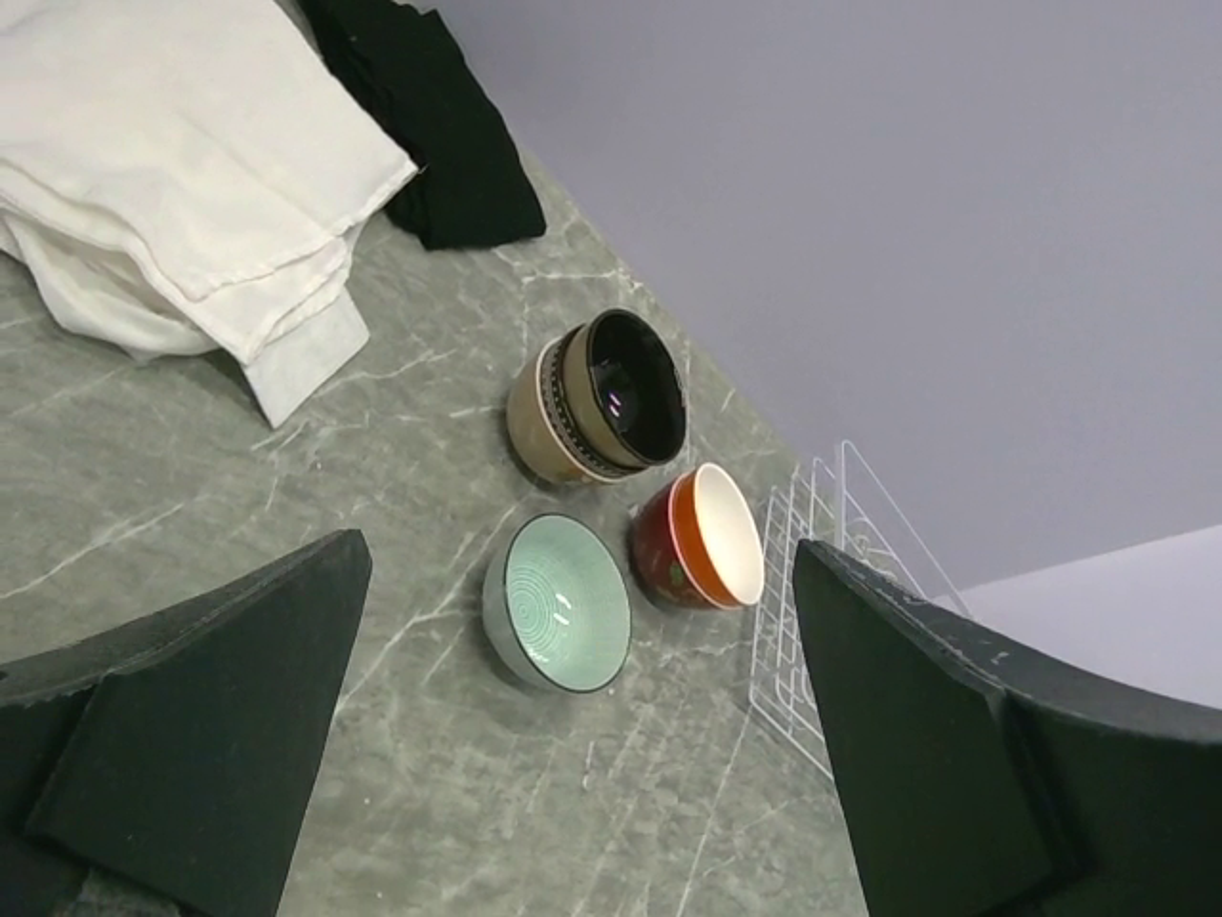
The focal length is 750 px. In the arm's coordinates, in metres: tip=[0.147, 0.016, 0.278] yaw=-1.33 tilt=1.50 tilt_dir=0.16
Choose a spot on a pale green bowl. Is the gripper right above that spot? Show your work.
Pale green bowl: pixel (558, 612)
Spot straight below the gripper: (78, 743)
Gap right in the picture ≈ 0.232 m
Gap up in the picture ≈ 0.123 m
Picture right, in the arm's axes = (cos(yaw), sin(yaw)) = (cos(-1.33), sin(-1.33)) = (0.238, -0.971)
Picture up, in the arm's axes = (-sin(yaw), cos(yaw)) = (0.971, 0.238)
Move = gap right × picture right + gap up × picture up = 0.232 × (0.238, -0.971) + 0.123 × (0.971, 0.238) = (0.175, -0.196) m
Target = tip + move = (0.147, 0.016) + (0.175, -0.196) = (0.322, -0.180) m
Distance to move = √(0.175² + (-0.196)²) = 0.263 m
Lined up (within 0.02 m)? 0.263 ≥ 0.02, so no
